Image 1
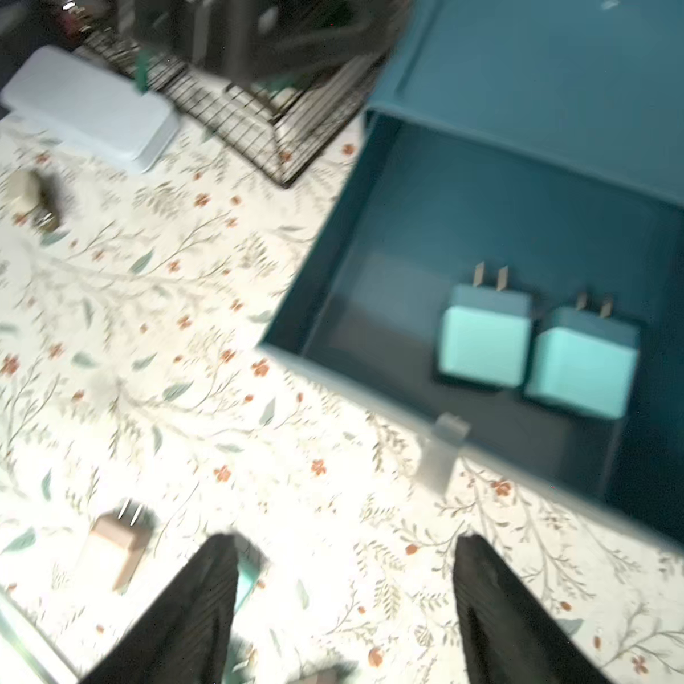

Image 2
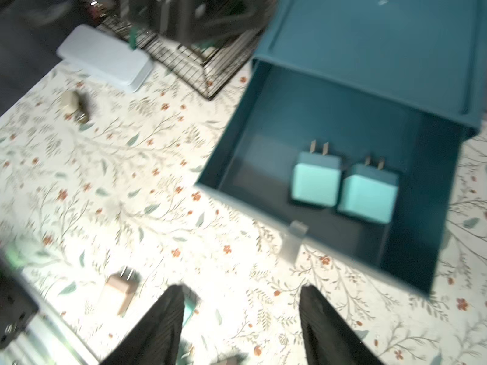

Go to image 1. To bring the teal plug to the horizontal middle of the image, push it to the left.
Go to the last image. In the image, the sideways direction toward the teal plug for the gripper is right.
